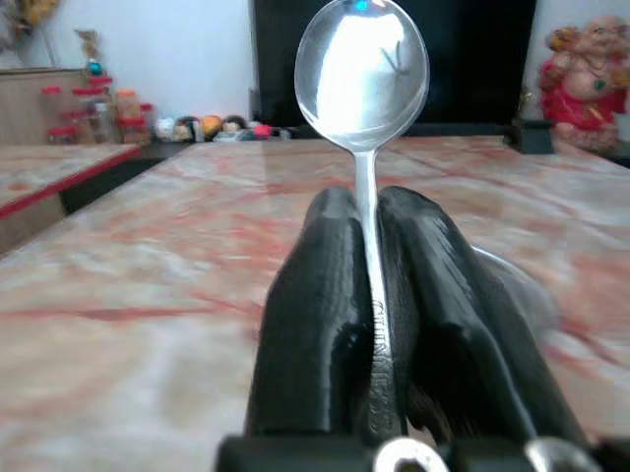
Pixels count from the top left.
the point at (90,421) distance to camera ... 0.238 meters
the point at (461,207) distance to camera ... 0.538 meters
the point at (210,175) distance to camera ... 0.756 meters
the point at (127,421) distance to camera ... 0.237 meters
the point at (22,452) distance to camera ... 0.221 meters
